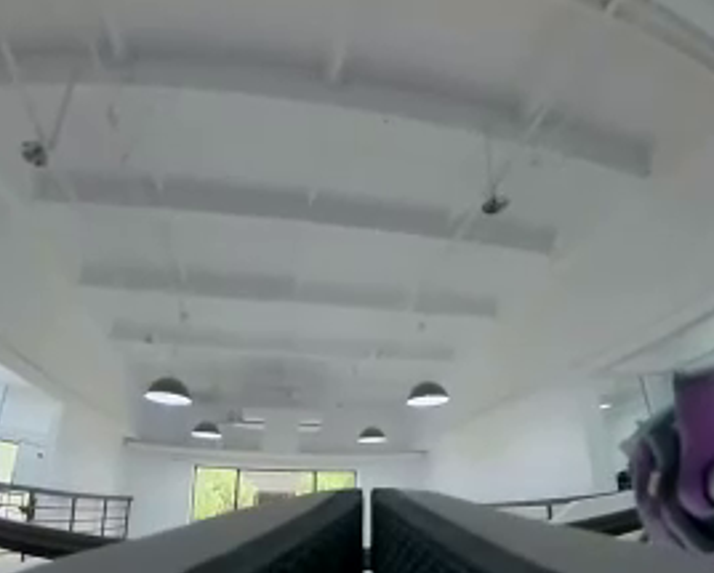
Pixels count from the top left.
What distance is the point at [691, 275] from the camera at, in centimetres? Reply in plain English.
The camera is separated from the point at [691, 275] by 285.9 cm.
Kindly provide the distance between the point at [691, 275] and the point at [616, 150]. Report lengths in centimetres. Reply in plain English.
The segment joining the point at [691, 275] and the point at [616, 150] has a length of 126.6 cm.
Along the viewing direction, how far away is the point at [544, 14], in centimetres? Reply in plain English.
The estimated depth of the point at [544, 14] from the camera is 211.3 cm.
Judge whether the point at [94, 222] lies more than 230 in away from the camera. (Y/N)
N
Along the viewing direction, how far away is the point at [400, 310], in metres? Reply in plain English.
The point at [400, 310] lies at roughly 5.423 m from the camera.
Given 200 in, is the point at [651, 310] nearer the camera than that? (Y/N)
Y
